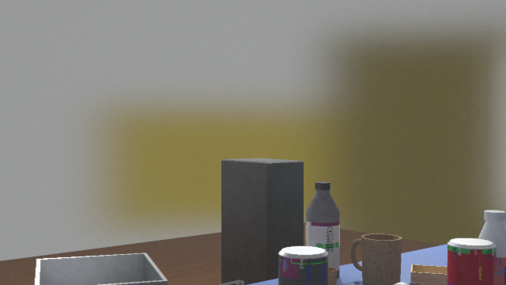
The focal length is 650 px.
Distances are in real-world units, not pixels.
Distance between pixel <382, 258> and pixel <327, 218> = 12.6 centimetres
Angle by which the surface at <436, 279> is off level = 90°
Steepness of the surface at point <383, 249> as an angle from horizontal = 88°
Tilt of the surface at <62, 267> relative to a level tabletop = 90°
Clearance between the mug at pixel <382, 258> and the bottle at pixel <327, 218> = 2.0 centimetres
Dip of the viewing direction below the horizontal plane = 1°
